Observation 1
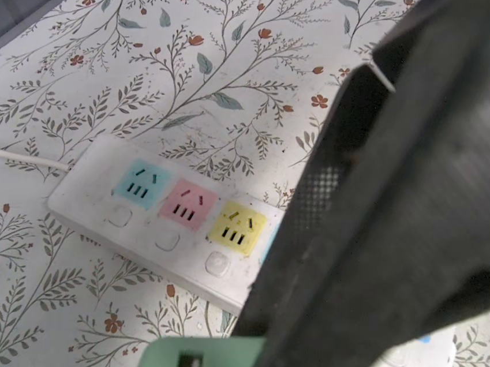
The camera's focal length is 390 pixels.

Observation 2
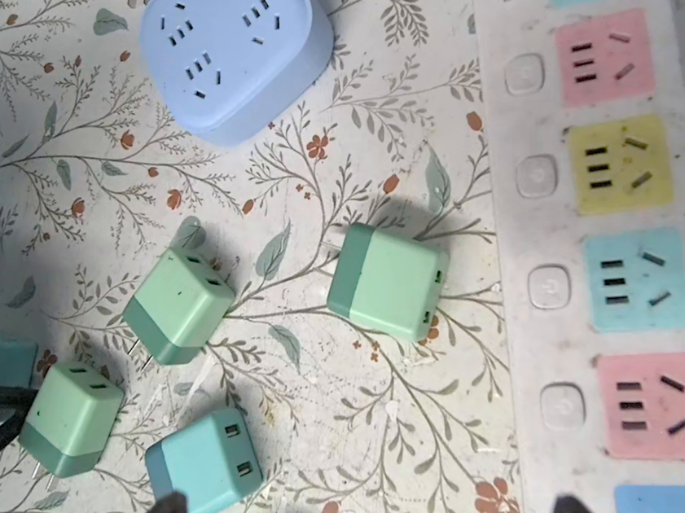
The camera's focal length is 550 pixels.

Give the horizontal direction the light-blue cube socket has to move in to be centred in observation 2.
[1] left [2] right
2
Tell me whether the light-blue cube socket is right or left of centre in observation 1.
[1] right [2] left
2
